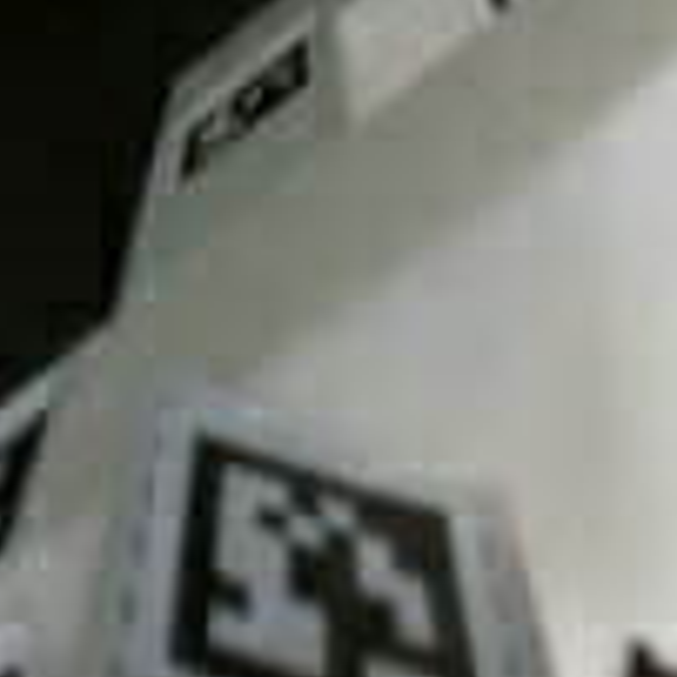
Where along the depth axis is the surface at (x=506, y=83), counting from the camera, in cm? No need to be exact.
10 centimeters.
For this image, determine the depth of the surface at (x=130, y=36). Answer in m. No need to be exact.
0.18 meters.
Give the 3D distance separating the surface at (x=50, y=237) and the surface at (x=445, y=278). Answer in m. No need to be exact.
0.11 meters.
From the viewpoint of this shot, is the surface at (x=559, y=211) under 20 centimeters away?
Yep.
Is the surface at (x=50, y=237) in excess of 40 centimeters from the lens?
Nope.
